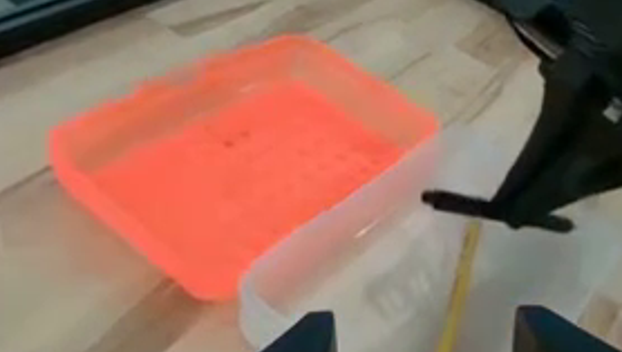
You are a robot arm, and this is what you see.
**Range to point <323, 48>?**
0.516 m

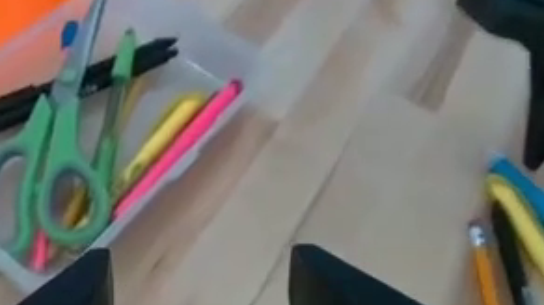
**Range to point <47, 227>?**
0.296 m

